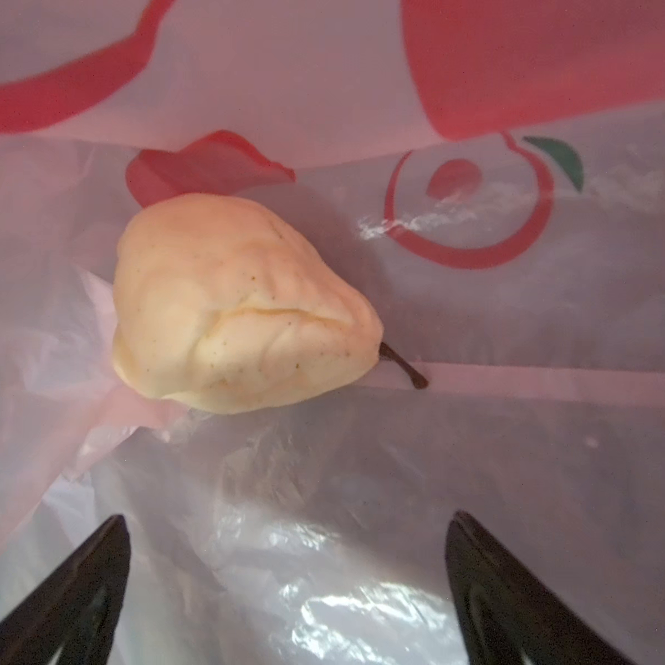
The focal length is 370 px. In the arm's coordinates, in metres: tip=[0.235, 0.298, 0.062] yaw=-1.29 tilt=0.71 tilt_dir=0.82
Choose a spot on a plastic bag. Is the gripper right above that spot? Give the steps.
Plastic bag: pixel (634, 220)
Spot straight below the gripper: (331, 485)
Gap right in the picture ≈ 0.095 m
Gap up in the picture ≈ 0.081 m
Picture right, in the arm's axes = (cos(yaw), sin(yaw)) = (cos(-1.29), sin(-1.29)) = (0.277, -0.961)
Picture up, in the arm's axes = (-sin(yaw), cos(yaw)) = (0.961, 0.277)
Move = gap right · picture right + gap up · picture up = 0.095 · (0.277, -0.961) + 0.081 · (0.961, 0.277) = (0.104, -0.069) m
Goal = tip + move = (0.235, 0.298) + (0.104, -0.069) = (0.339, 0.229) m
Distance to move = √(0.104² + (-0.069)²) = 0.125 m
Lined up (within 0.02 m)? 0.125 ≥ 0.02, so no
